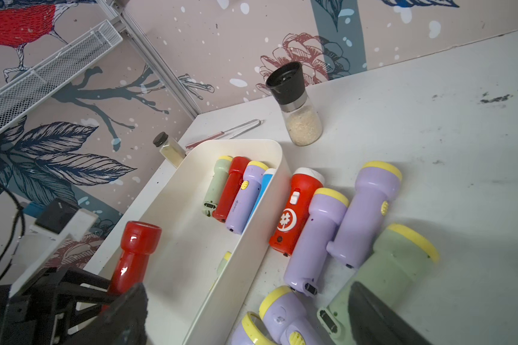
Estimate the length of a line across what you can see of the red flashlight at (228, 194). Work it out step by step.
True size ≈ 12.2 cm
Edge pixels: (219, 220), (242, 157)
Apparent size = sqrt((242 - 219)^2 + (220 - 157)^2) = 67 px
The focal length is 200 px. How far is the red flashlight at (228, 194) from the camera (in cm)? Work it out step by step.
Distance from the camera = focal length * true size / apparent size = 200 * 12.2 / 67 = 36.4 cm
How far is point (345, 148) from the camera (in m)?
0.340
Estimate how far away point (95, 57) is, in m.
0.563
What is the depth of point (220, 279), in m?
0.221
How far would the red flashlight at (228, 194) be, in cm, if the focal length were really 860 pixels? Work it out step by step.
Distance from the camera = focal length * true size / apparent size = 860 * 12.2 / 67 = 156.6 cm
